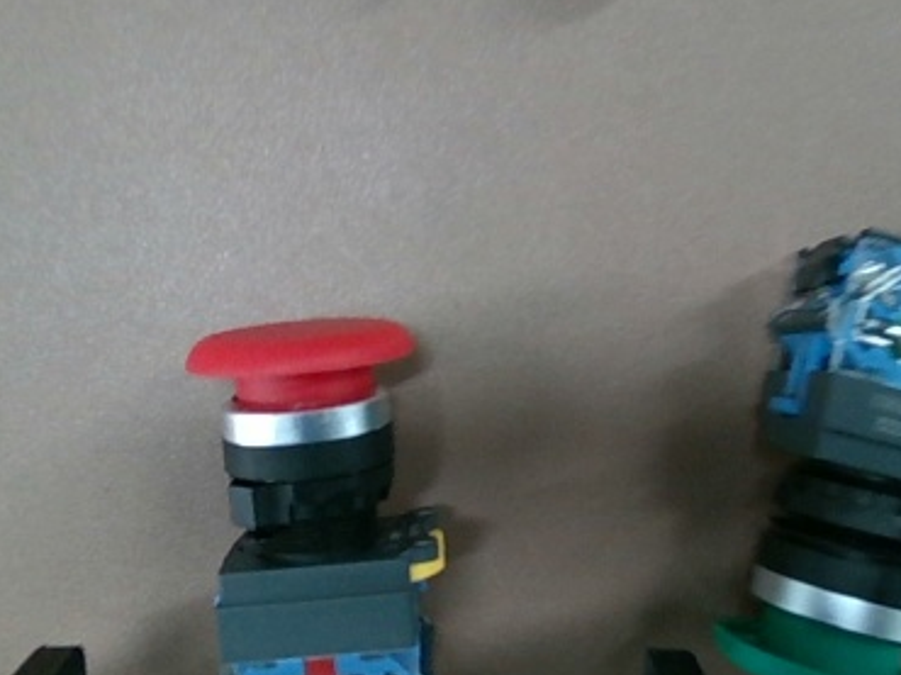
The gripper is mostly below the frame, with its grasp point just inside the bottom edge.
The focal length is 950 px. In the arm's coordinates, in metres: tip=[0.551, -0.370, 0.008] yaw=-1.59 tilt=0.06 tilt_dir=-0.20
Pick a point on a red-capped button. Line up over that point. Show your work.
Red-capped button: pixel (303, 364)
Going straight down, the gripper lands at: (367, 669)
Gap right in the picture ≈ -0.009 m
Gap up in the picture ≈ 0.055 m
Picture right, in the arm's axes = (cos(yaw), sin(yaw)) = (cos(-1.59), sin(-1.59)) = (-0.019, -1.000)
Picture up, in the arm's axes = (-sin(yaw), cos(yaw)) = (1.000, -0.019)
Move = gap right * picture right + gap up * picture up = -0.009 * (-0.019, -1.000) + 0.055 * (1.000, -0.019) = (0.055, 0.008) m
Target = tip + move = (0.551, -0.370) + (0.055, 0.008) = (0.606, -0.362) m
Distance to move = sqrt(0.055^2 + 0.008^2) = 0.056 m
Lined up to begin with (within 0.02 m)? 0.056 >= 0.02, so no
